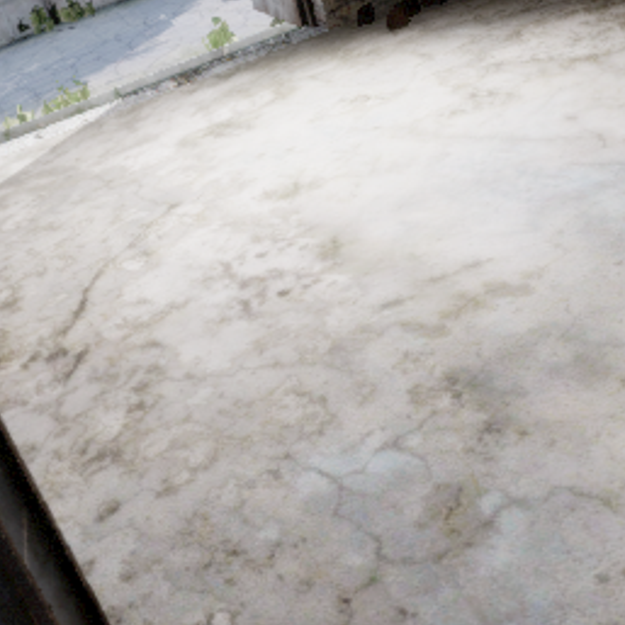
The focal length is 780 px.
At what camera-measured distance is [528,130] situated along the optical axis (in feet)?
9.75

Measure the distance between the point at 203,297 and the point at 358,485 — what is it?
38.9 inches

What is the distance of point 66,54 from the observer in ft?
44.3

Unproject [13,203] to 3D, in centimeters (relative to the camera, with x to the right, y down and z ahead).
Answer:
(-154, -56, 375)

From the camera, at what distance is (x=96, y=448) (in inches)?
78.5

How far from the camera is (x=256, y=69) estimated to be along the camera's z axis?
463cm

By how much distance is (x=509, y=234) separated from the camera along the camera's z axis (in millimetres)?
2414

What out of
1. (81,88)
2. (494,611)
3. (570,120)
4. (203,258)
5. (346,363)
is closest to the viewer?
(494,611)

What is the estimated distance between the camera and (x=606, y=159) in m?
2.66

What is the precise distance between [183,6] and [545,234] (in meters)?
13.5

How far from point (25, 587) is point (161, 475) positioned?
3.74 feet

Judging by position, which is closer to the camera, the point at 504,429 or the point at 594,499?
the point at 594,499

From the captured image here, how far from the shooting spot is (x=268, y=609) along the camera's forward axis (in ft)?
4.96

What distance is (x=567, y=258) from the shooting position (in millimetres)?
2248

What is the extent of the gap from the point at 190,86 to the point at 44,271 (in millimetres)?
2165

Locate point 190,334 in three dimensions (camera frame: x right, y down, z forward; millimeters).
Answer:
(-379, 62, 2346)

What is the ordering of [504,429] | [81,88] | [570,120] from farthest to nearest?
[81,88], [570,120], [504,429]

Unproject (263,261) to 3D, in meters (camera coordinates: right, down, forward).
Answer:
(-0.18, -0.18, 2.62)

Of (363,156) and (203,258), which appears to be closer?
(203,258)

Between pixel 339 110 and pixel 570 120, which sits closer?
pixel 570 120

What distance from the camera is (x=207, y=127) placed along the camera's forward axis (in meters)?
3.94

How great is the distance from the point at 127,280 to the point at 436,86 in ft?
5.66

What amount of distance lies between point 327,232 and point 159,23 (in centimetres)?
1222
